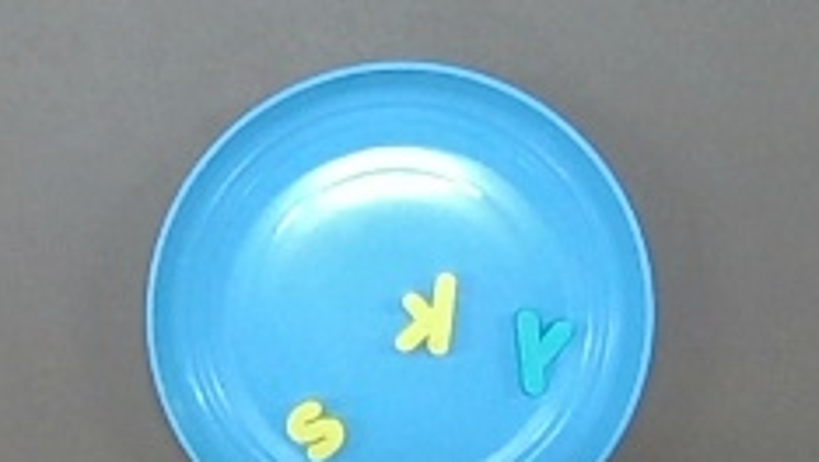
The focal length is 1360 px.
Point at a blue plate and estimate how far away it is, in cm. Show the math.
Location: (299, 225)
Edges: (145, 316), (659, 316)
Size in pixels = 659 − 145 = 514 px
Physical size ≈ 20.1 cm
Depth = focal length × physical size ÷ size in pixels = 1360 × 20.1 ÷ 514 = 53.2 cm
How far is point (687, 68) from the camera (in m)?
0.539
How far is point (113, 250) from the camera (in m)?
0.553
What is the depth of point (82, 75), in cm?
54.5
